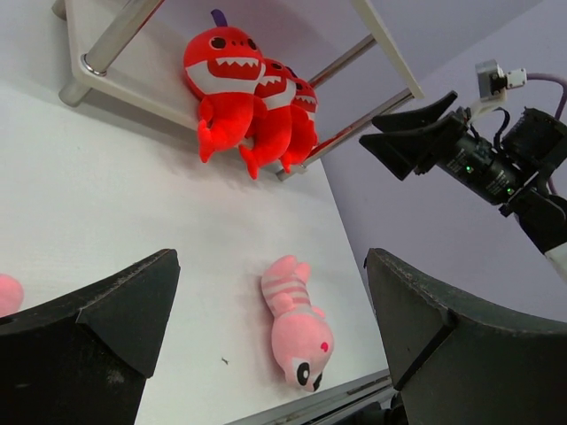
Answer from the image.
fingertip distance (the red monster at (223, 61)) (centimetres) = 44
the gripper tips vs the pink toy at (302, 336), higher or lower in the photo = higher
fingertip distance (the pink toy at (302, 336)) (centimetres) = 36
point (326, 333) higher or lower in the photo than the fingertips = lower
